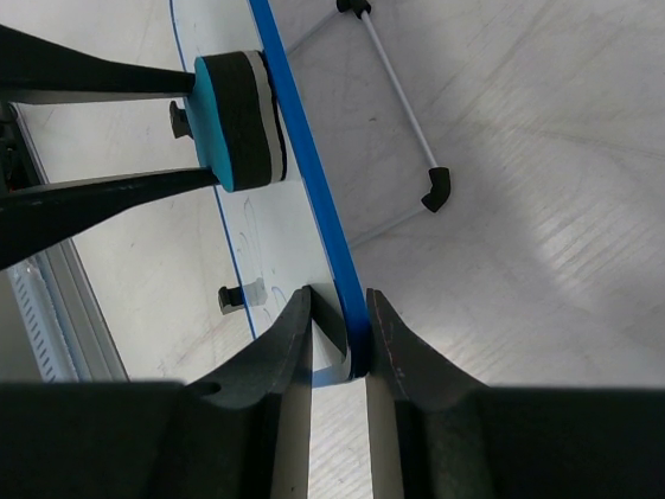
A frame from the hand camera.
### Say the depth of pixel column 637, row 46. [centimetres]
approx. 21.0 centimetres

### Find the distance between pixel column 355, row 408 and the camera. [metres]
approx. 0.290 metres

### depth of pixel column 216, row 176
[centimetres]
approx. 15.9 centimetres

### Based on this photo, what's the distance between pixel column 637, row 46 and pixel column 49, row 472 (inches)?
approx. 10.4 inches

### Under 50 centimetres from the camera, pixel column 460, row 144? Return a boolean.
true

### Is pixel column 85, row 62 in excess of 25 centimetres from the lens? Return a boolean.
false

